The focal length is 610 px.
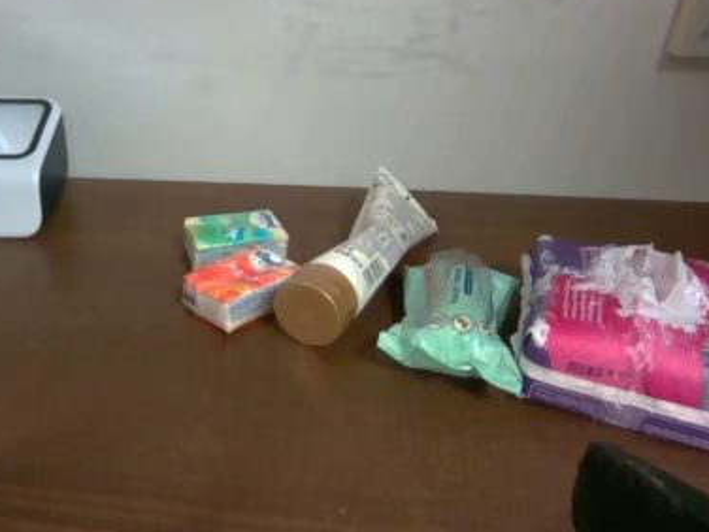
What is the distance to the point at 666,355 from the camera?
34.1 centimetres

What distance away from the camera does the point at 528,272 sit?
0.41 meters

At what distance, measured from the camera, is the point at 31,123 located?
0.51 metres

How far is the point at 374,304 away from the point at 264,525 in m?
0.20

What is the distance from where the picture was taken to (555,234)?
57.1 cm

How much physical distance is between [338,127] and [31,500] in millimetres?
439

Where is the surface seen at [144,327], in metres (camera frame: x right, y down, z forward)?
(-0.141, 0.041, 0.395)

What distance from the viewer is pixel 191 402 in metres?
0.34

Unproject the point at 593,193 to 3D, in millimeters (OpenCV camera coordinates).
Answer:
(235, -74, 658)

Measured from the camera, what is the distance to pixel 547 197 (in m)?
0.65

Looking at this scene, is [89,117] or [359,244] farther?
[89,117]

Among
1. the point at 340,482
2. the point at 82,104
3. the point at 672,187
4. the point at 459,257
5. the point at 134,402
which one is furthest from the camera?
the point at 672,187

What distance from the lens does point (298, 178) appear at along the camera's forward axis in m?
0.63

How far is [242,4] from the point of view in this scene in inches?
21.46

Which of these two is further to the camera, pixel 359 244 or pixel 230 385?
pixel 359 244

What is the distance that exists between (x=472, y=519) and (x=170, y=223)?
1.156ft

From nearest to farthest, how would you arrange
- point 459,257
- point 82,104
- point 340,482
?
point 340,482
point 459,257
point 82,104

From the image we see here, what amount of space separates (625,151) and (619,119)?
0.112 feet

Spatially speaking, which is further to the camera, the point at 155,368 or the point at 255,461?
the point at 155,368

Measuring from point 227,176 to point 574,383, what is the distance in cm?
39.5

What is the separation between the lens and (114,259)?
46.5cm

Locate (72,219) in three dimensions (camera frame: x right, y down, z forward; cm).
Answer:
(-25.3, -4.1, 51.6)

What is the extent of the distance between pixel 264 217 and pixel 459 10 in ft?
0.86
